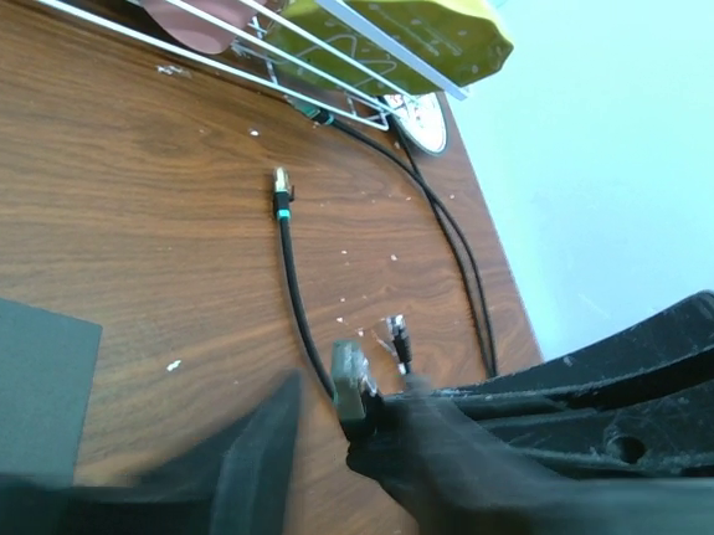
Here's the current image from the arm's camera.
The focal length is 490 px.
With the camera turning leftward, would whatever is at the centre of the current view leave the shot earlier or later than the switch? Earlier.
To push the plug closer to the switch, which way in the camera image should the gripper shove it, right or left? Left.
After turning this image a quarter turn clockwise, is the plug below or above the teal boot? Below.
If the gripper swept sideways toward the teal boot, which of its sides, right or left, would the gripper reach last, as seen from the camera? Left.
